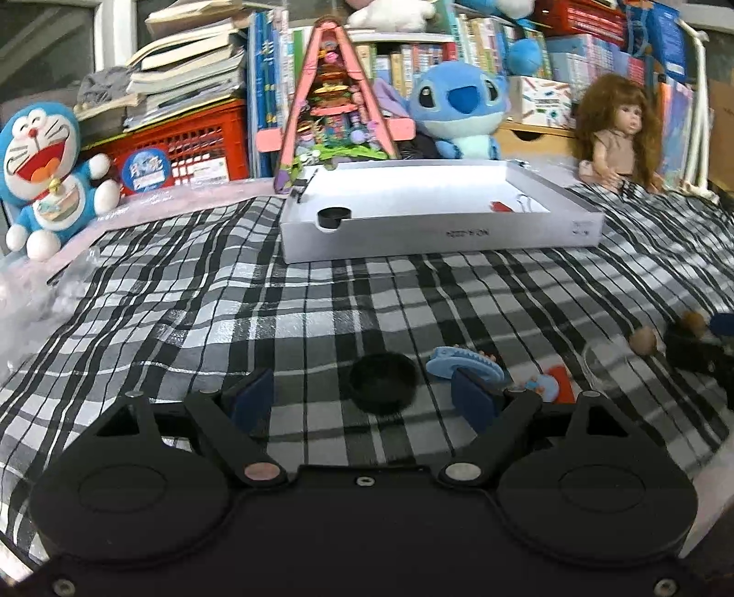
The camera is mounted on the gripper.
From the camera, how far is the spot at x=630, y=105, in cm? about 40.1 cm
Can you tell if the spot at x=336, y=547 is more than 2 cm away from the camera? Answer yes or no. yes
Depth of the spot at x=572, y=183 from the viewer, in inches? about 19.6 in
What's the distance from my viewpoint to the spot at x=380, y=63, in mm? about 514 mm
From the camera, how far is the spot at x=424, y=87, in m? about 0.424 m
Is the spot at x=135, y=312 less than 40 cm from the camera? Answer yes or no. yes
